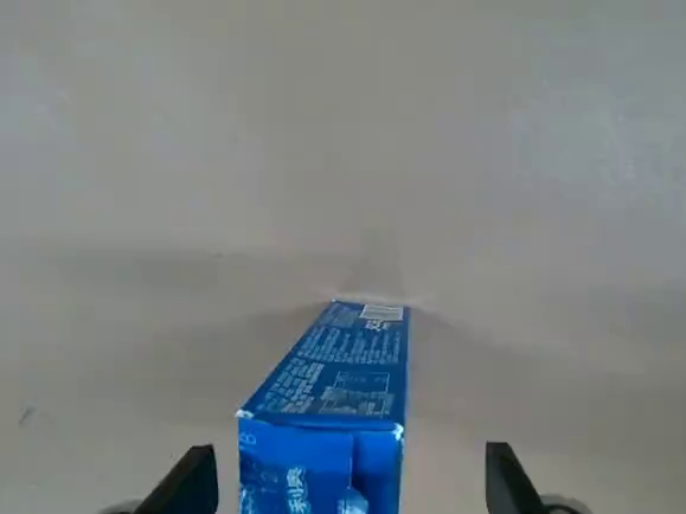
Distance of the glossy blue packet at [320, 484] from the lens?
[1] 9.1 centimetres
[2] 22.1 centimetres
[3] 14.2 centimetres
[3] 14.2 centimetres

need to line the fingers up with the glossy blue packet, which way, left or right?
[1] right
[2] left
[2] left

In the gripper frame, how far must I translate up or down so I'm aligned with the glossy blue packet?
0.5 centimetres down

